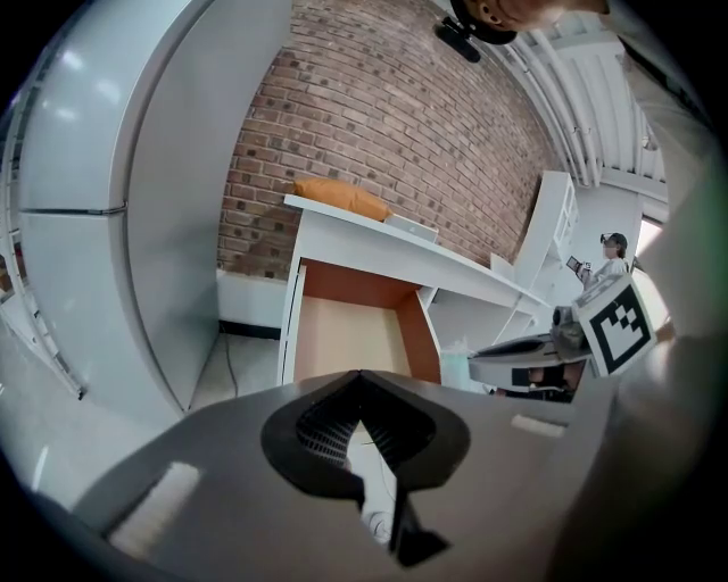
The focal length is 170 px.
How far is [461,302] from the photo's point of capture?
88.1 cm

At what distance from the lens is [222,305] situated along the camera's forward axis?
736mm

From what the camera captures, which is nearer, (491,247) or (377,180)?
(377,180)

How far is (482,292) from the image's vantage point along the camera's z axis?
47.0 centimetres

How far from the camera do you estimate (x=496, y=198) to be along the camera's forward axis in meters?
1.015

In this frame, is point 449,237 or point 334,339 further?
point 449,237

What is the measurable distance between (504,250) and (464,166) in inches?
35.71

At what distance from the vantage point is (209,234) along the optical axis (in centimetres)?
50.9

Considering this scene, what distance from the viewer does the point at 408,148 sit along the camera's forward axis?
2.344 ft

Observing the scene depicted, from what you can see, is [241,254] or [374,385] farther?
[241,254]

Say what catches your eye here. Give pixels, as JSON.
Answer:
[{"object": "brick wall", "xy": [387, 126]}, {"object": "tall white cabinet", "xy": [104, 206]}]

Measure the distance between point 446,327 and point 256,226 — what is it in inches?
44.28

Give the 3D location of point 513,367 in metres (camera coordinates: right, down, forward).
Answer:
(0.140, 0.072, 0.121)

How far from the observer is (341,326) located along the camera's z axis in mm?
391

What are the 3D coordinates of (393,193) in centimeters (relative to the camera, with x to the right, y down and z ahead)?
(15.7, -48.8, 80.5)

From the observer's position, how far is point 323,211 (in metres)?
0.210

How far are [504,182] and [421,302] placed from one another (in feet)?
4.598

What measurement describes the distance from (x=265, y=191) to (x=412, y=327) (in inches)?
30.74
